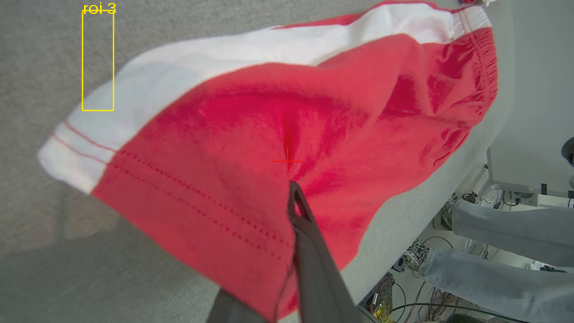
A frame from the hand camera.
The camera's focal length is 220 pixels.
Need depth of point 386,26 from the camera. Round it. Along the camera's viewing axis, point 386,26 is 20 cm out.
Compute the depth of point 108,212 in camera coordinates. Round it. The camera is separated from point 108,212 by 11 cm.
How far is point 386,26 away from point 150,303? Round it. The Euclidean distance from point 386,26 to point 150,303 measures 28 cm.
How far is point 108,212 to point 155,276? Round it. Point 108,212 and point 155,276 are 5 cm apart.
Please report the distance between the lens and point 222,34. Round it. From the lens, point 222,34 is about 14 cm away.
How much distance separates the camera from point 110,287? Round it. The depth of point 110,287 is 12 cm.
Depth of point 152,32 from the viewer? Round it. The camera sees point 152,32 at a depth of 12 cm.
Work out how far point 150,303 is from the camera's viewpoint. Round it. In this image, the depth of point 150,303 is roughly 13 cm.
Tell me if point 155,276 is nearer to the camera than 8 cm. No
